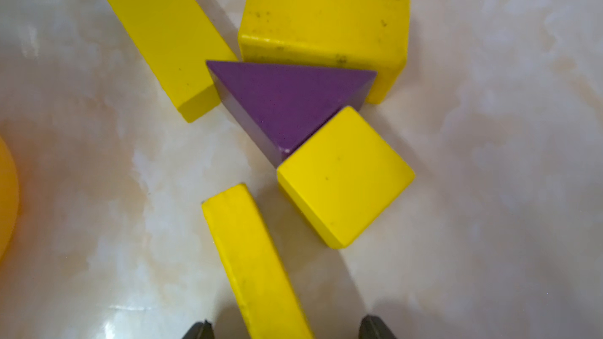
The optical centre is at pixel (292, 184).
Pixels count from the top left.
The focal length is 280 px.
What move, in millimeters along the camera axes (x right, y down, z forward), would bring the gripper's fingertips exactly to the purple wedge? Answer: [-1, -72, -5]
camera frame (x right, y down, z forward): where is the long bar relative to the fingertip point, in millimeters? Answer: [-7, -23, -18]
